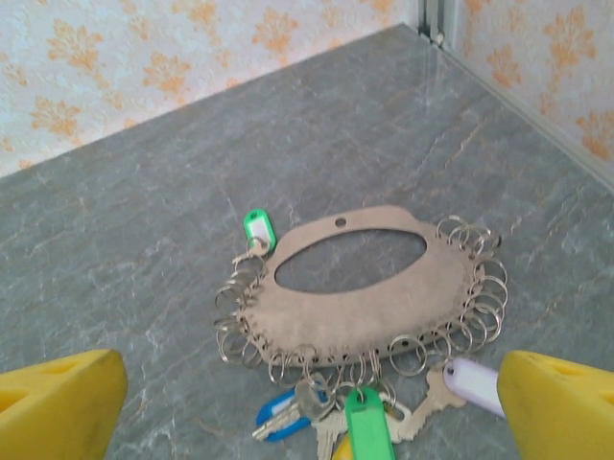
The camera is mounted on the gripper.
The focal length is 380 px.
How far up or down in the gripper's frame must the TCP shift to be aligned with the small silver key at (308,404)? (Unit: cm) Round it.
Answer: It's 12 centimeters down.
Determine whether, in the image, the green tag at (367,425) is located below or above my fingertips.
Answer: In the image, the green tag at (367,425) is below the fingertips.
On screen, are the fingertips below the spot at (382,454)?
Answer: No.
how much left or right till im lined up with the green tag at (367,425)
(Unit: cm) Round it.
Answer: Best guess: 3 centimeters to the right.
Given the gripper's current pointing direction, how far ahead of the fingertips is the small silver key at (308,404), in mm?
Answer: Something like 88 millimeters.
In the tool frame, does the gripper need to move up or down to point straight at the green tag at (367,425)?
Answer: You'd move down.
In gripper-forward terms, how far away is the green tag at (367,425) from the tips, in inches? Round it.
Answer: Approx. 3 inches.
